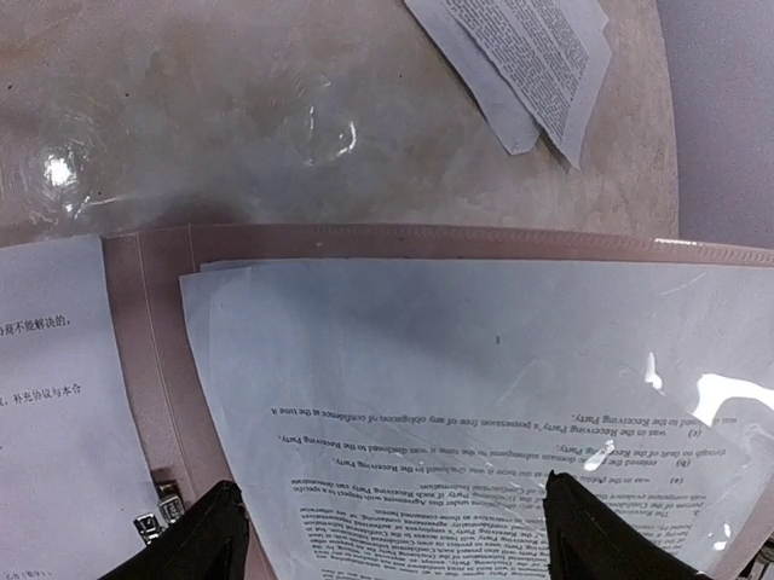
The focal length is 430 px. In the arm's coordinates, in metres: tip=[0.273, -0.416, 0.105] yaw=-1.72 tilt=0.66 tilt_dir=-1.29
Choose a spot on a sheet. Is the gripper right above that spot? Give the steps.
Sheet: at (76, 483)
Spot straight below the gripper: (257, 376)
Offset right in the picture ~ -0.089 m
Offset up in the picture ~ -0.033 m
Picture right, in the arm's axes = (cos(yaw), sin(yaw)) = (cos(-1.72), sin(-1.72)) = (-0.149, -0.989)
Picture up, in the arm's axes = (-sin(yaw), cos(yaw)) = (0.989, -0.149)
Move = offset right * picture right + offset up * picture up = -0.089 * (-0.149, -0.989) + (-0.033) * (0.989, -0.149) = (-0.019, 0.093) m
Goal = tip + move = (0.273, -0.416) + (-0.019, 0.093) = (0.254, -0.323) m
Distance to move = sqrt((-0.019)**2 + 0.093**2) = 0.095 m
Lined up (within 0.02 m)? 0.095 >= 0.02, so no
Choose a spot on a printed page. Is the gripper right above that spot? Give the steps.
Printed page: at (552, 59)
Spot straight below the gripper: (257, 376)
Offset right in the picture ~ 0.210 m
Offset up in the picture ~ 0.174 m
Picture right, in the arm's axes = (cos(yaw), sin(yaw)) = (cos(-1.72), sin(-1.72)) = (-0.149, -0.989)
Picture up, in the arm's axes = (-sin(yaw), cos(yaw)) = (0.989, -0.149)
Move = offset right * picture right + offset up * picture up = 0.210 * (-0.149, -0.989) + 0.174 * (0.989, -0.149) = (0.141, -0.234) m
Goal = tip + move = (0.273, -0.416) + (0.141, -0.234) = (0.414, -0.650) m
Distance to move = sqrt(0.141**2 + (-0.234)**2) = 0.273 m
Lined up (within 0.02 m)? 0.273 >= 0.02, so no
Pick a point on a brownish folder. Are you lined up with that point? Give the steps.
Brownish folder: at (146, 262)
Spot straight below the gripper: (257, 376)
Offset right in the picture ~ -0.039 m
Offset up in the picture ~ 0.053 m
Picture right, in the arm's axes = (cos(yaw), sin(yaw)) = (cos(-1.72), sin(-1.72)) = (-0.149, -0.989)
Picture up, in the arm's axes = (-sin(yaw), cos(yaw)) = (0.989, -0.149)
Move = offset right * picture right + offset up * picture up = -0.039 * (-0.149, -0.989) + 0.053 * (0.989, -0.149) = (0.058, 0.031) m
Goal = tip + move = (0.273, -0.416) + (0.058, 0.031) = (0.331, -0.385) m
Distance to move = sqrt(0.058**2 + 0.031**2) = 0.066 m
Lined up (within 0.02 m)? 0.066 >= 0.02, so no
